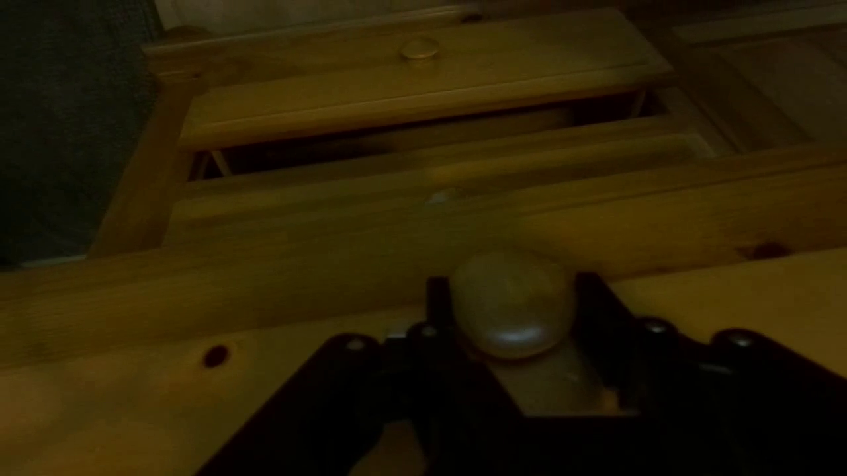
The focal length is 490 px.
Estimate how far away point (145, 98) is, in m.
0.77
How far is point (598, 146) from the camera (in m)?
0.48
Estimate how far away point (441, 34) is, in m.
0.60
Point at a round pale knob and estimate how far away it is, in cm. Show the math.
Position in the image: (419, 50)
Endpoints: (400, 49), (439, 49)
Apparent span = 439 − 400 = 39 px
True span ≈ 4.6 cm
Distance from the camera = focal length × true span ÷ apparent span = 490 × 4.6 ÷ 39 = 57.8 cm
